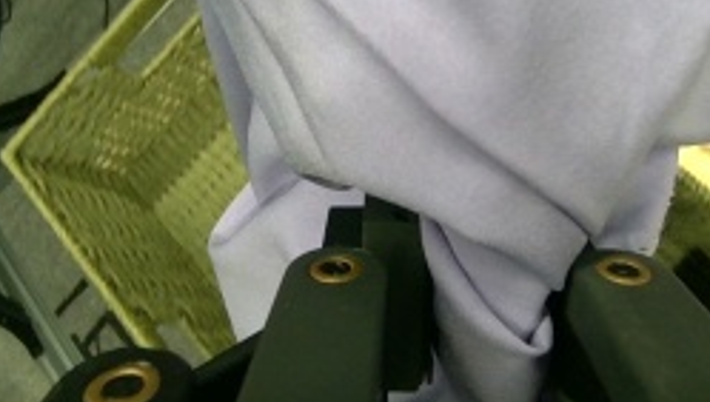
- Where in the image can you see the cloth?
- (508, 21)
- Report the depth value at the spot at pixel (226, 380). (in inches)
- Close to 3 in.
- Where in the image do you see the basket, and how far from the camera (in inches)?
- (138, 149), 19 in
